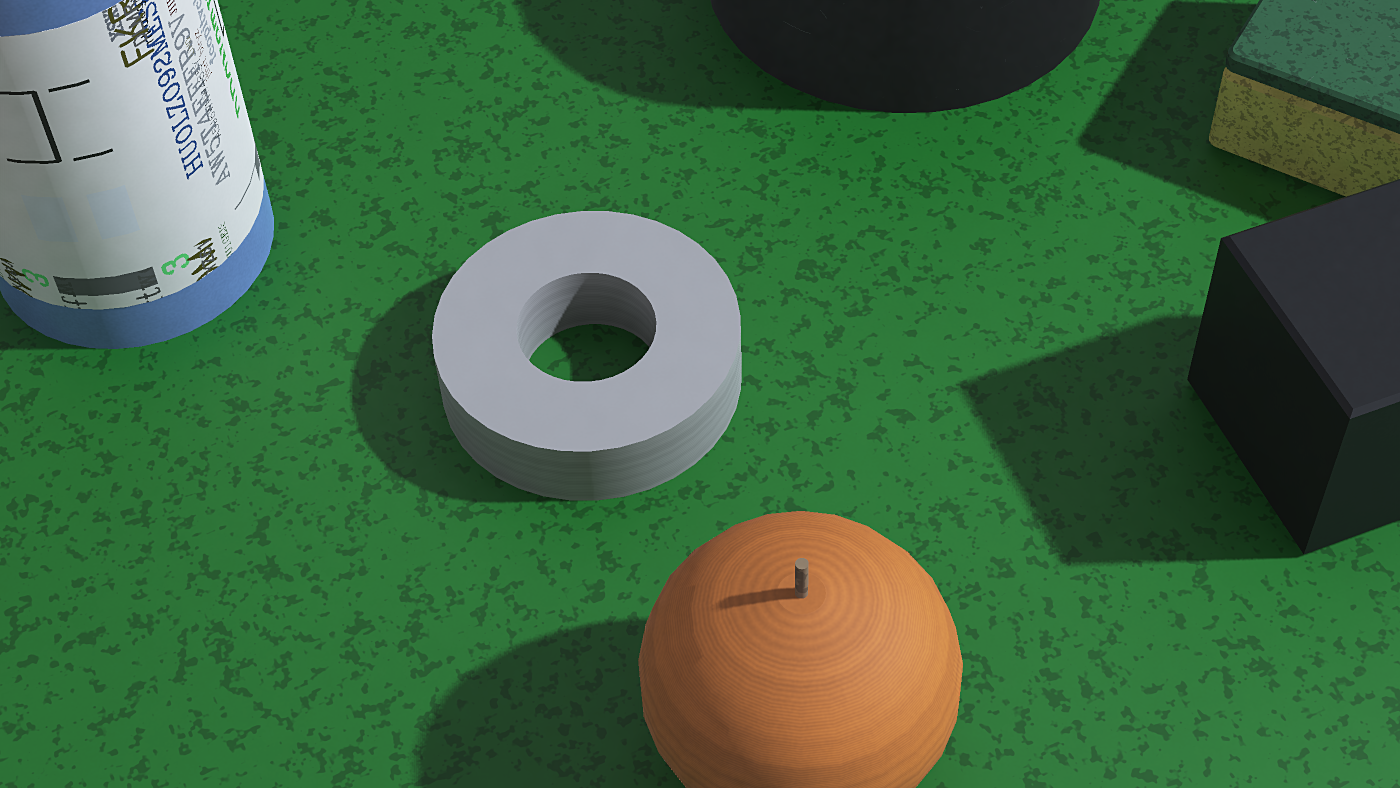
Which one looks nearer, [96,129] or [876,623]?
[876,623]

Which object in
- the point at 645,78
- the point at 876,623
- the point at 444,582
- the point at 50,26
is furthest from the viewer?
the point at 645,78

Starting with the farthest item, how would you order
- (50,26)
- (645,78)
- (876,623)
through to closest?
1. (645,78)
2. (50,26)
3. (876,623)

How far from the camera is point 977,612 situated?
48.9 cm

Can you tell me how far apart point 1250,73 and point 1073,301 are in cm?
7.0

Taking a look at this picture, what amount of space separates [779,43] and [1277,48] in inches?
4.86

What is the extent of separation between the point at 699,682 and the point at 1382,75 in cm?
23.7

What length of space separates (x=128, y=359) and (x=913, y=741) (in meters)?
0.22

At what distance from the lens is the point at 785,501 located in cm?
50.8

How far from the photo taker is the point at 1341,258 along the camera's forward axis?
1.570 ft

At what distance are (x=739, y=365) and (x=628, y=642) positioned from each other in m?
0.07

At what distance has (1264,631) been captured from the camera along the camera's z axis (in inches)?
19.07

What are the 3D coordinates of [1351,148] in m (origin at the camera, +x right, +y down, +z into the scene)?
(0.157, -0.059, 0.544)

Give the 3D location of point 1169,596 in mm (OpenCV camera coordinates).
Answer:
(102, 44, 490)

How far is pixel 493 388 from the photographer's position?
506mm

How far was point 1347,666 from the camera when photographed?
479 millimetres

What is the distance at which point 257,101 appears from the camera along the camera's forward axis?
0.59 m

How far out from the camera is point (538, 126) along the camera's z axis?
58.1 cm

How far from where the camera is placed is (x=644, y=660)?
0.44m

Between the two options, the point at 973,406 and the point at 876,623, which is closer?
the point at 876,623

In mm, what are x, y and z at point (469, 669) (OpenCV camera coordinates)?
(-49, 59, 484)

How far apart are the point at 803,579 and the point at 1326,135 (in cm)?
20.7
